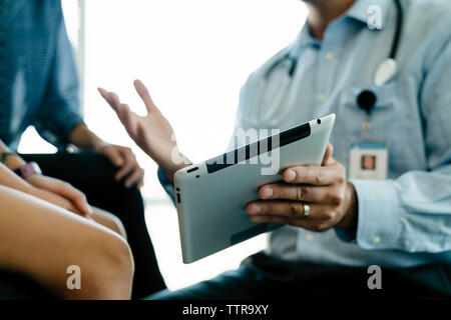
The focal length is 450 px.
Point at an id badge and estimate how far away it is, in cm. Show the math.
Position in the image: (368, 160)
Endpoints: (349, 174), (387, 148)
Span in pixels = √((387 − 349)² + (174 − 148)²) = 46 px
Physical span ≈ 7.0 cm
Depth = focal length × physical span / span in pixels = 450 × 7.0 / 46 = 68.5 cm
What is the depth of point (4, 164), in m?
0.53
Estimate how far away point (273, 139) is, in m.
0.52
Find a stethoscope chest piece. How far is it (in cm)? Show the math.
Position in the image: (385, 72)
Endpoints: (376, 85), (394, 60)
Span in pixels = √((394 − 376)² + (85 − 60)²) = 31 px
Physical span ≈ 4.6 cm
Depth = focal length × physical span / span in pixels = 450 × 4.6 / 31 = 66.8 cm
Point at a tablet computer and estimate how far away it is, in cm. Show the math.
Position in the image: (239, 186)
Endpoints: (180, 234), (333, 114)
Span in pixels = √((333 − 180)² + (234 − 114)²) = 194 px
Physical span ≈ 23.0 cm
Depth = focal length × physical span / span in pixels = 450 × 23.0 / 194 = 53.4 cm
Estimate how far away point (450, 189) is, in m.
0.63
